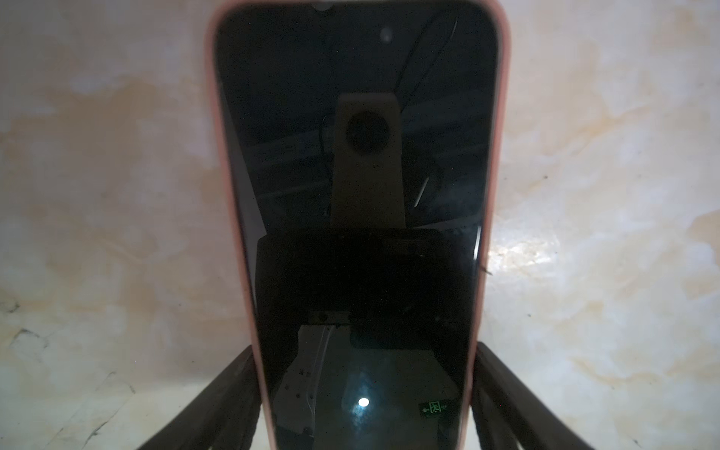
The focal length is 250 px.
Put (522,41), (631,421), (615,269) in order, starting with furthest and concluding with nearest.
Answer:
(631,421) → (615,269) → (522,41)

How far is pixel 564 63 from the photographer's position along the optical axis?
68 millimetres

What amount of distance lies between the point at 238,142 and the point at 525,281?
0.101 metres

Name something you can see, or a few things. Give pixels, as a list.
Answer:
- phone [356,155]

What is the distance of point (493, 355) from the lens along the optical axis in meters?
0.085

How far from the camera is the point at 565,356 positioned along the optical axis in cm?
9.8

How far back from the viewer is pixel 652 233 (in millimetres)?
83

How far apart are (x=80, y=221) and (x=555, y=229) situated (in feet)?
0.514

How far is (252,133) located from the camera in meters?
0.065

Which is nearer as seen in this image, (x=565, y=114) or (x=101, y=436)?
(x=565, y=114)

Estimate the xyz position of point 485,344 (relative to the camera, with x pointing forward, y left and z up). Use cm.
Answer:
(9.7, -4.7, -4.2)

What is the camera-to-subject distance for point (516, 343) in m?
0.097

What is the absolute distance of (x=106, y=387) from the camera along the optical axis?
0.346 ft

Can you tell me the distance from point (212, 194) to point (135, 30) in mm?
45

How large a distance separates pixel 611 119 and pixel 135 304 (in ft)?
0.547

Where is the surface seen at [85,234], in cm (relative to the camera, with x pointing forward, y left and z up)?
(8.6, 9.2, -0.3)

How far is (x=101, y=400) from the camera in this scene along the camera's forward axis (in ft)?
0.352

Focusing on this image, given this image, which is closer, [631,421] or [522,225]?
[522,225]
